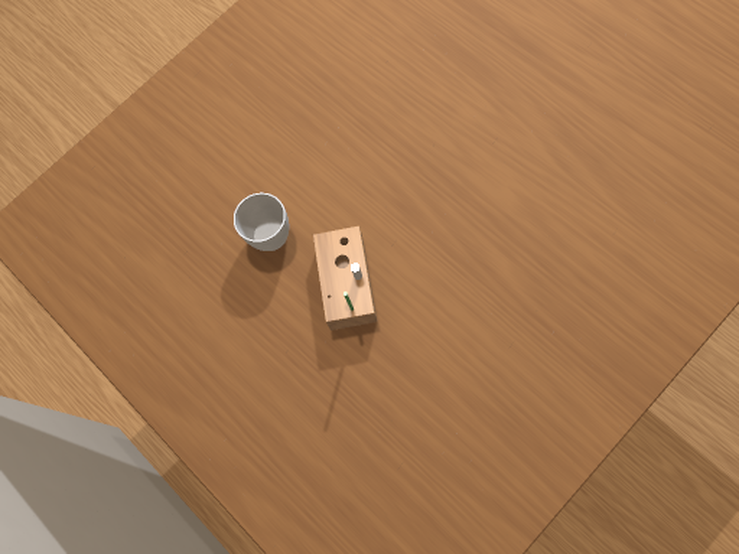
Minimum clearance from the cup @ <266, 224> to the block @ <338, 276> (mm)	32mm
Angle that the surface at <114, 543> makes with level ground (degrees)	90 degrees
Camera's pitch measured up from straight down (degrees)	19 degrees
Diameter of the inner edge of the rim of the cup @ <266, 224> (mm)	59mm
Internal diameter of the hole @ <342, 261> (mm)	17mm
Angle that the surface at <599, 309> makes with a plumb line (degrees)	90 degrees
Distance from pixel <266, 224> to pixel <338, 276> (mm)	132mm
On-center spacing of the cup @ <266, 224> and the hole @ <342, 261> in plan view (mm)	109mm
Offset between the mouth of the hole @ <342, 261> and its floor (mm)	16mm
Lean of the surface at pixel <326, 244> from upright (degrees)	90 degrees
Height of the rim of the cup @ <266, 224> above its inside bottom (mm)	56mm
